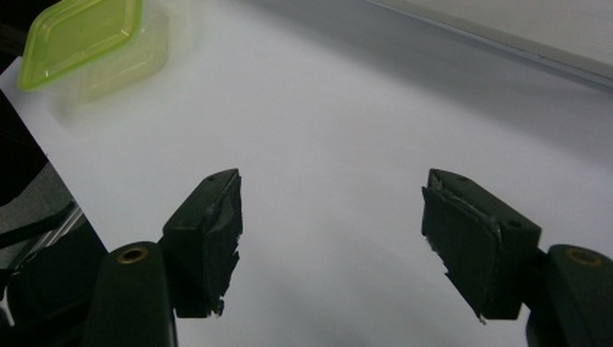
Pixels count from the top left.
Prompt: i need the depth for point (490,227)
Response: It's roughly 2.8 inches from the lens.

Prompt: which one closer to camera, point (602,127) or the container at (87,36)?
Response: It looks like point (602,127) is nearer.

Prompt: Where along the depth axis is point (344,119), counting from the camera?
Response: Depth: 9.0 inches.

Prompt: I'm wondering how far point (295,282) is from the container at (87,36).
Response: Estimated: 12.0 inches.

Prompt: Judging from the image, how far is point (344,119) from point (490,227)?
Response: It comes to 6.6 inches.

Prompt: Is point (469,153) less than 4 inches out from the lens? Write 1 for yes and 0 for no.
Response: 0

